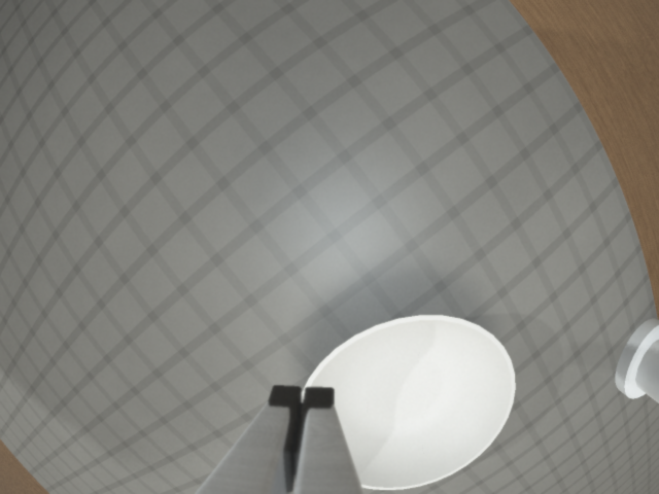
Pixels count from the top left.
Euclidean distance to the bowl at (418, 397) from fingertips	16 cm.
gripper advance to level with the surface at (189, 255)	12 cm.
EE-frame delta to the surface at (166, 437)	Left 15 cm; down 14 cm; forward 12 cm.
